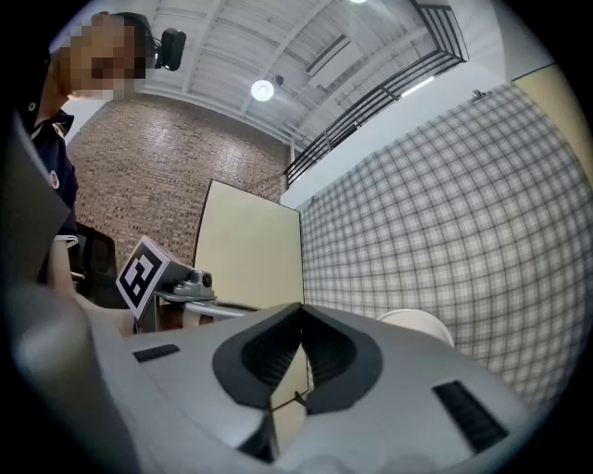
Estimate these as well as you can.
depth of the spot at (x=310, y=135) relative to the spot at (x=302, y=221), how much more
Answer in m.
Answer:
The spot at (x=310, y=135) is 2.77 m farther back.
How far off is the spot at (x=362, y=187) from whoever took this picture in m?
Answer:
Around 0.77 m.
What's the camera depth reading for the spot at (x=412, y=163) in m?
Answer:
Maybe 0.52 m.
Compute the depth of the spot at (x=323, y=117) in camera coordinates. Answer in m.
Answer:
Maybe 3.51 m.
Would the spot at (x=264, y=129) be more than 2 m from the camera in this shot?
Answer:
Yes.
What depth does the camera see the spot at (x=301, y=129) at in m?
Answer:
Maybe 3.94 m.
